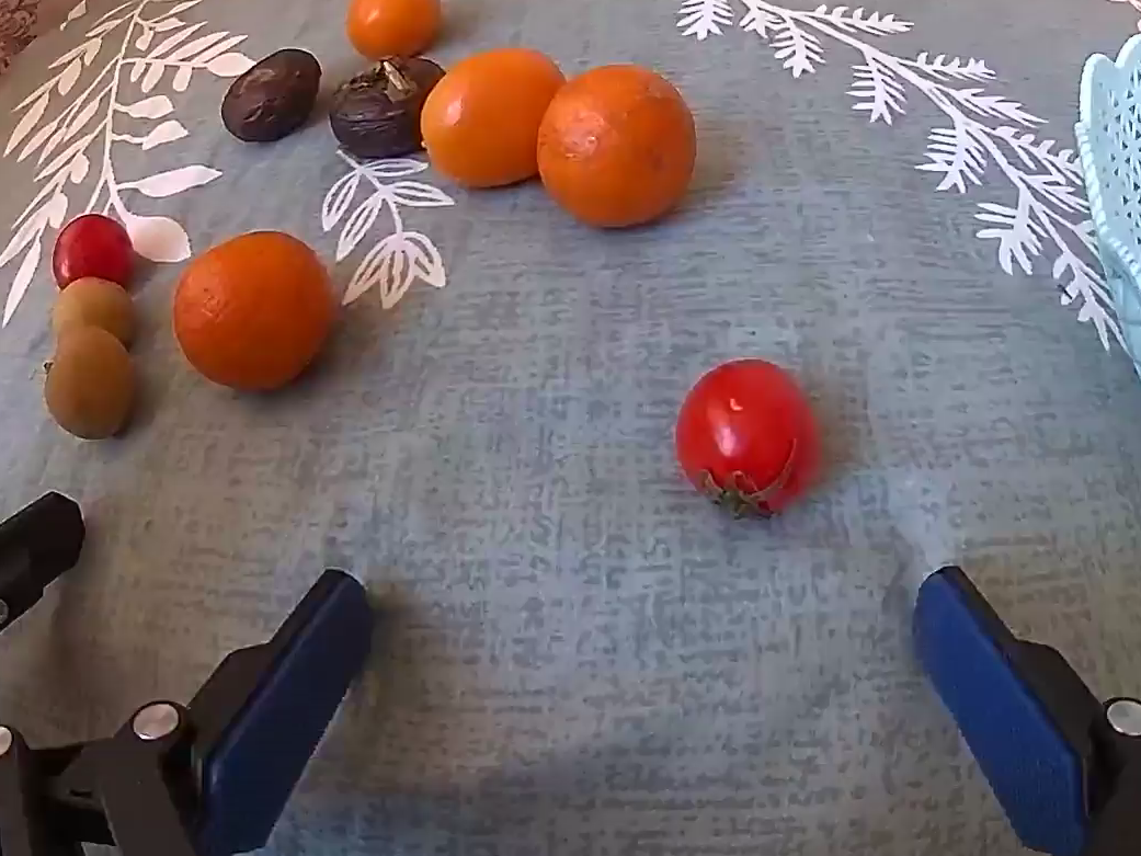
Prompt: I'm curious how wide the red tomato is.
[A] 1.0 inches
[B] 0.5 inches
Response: A

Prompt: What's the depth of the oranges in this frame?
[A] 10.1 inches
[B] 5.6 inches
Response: B

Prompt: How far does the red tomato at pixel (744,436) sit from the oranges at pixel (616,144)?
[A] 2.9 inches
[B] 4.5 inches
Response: A

